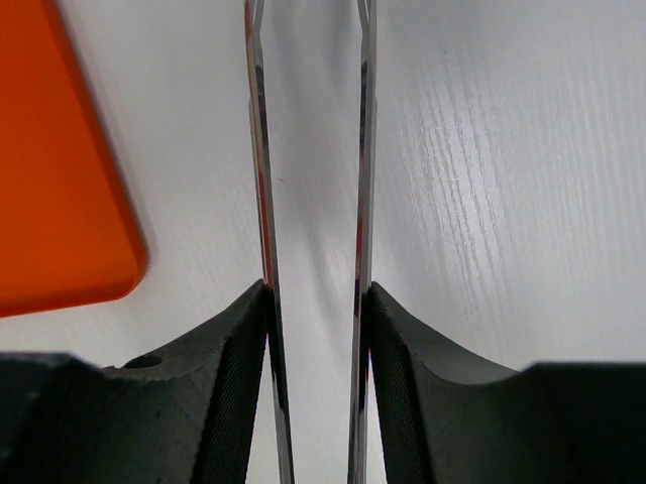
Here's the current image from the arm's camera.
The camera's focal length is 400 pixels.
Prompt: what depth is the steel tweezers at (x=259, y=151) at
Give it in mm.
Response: 191

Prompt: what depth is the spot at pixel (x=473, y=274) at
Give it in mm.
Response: 206

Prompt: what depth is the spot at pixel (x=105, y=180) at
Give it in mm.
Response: 197

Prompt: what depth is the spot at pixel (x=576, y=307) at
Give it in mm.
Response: 209

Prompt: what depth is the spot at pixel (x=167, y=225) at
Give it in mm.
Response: 207

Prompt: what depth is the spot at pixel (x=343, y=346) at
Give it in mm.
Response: 227

